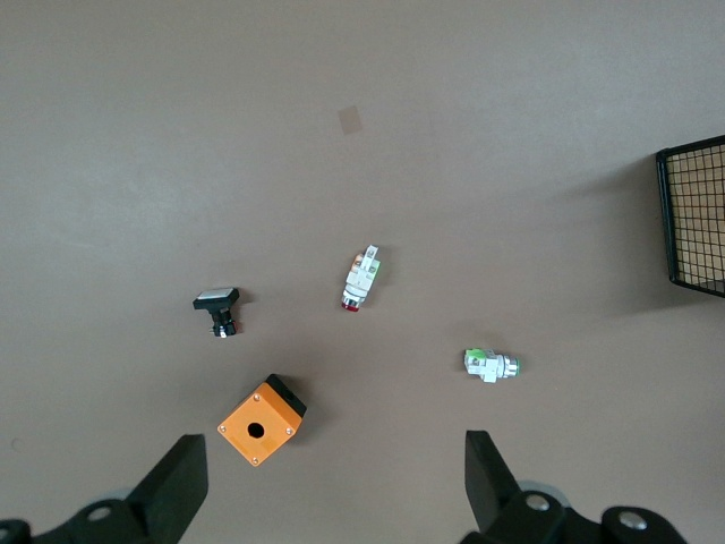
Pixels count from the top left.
Right now, the orange box located at (x=267, y=418) is 0.413 m from the gripper tips.
